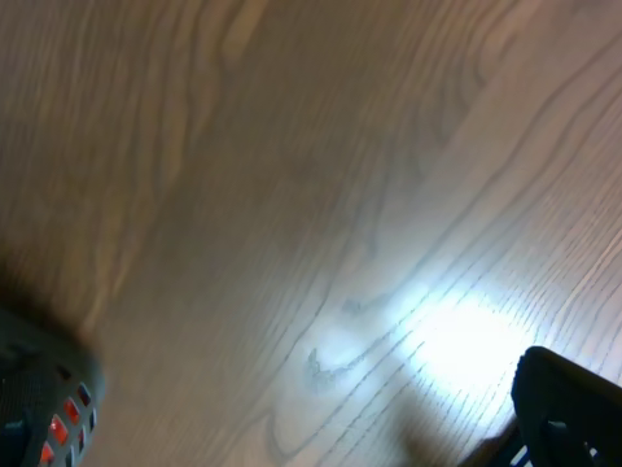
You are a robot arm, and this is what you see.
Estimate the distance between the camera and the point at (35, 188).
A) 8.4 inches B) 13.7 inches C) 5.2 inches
B

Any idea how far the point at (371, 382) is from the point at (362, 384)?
0.3 inches.

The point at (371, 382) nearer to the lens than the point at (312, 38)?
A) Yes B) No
B

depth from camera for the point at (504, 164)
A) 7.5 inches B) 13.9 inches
B

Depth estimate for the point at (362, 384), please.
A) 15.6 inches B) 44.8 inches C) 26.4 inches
A

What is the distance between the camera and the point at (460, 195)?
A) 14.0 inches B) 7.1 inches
A

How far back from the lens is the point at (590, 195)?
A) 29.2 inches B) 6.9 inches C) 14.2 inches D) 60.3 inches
C

